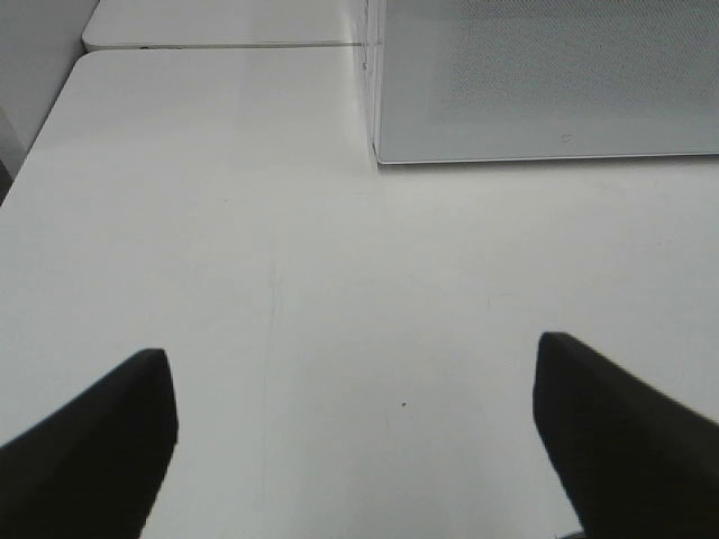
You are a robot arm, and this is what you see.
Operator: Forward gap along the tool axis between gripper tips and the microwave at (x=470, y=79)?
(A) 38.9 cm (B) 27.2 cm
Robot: A
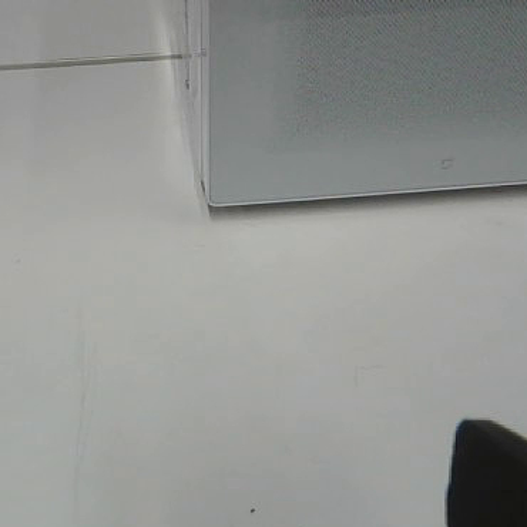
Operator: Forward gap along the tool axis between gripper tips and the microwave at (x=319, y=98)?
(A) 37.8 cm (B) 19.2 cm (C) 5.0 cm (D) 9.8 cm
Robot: A
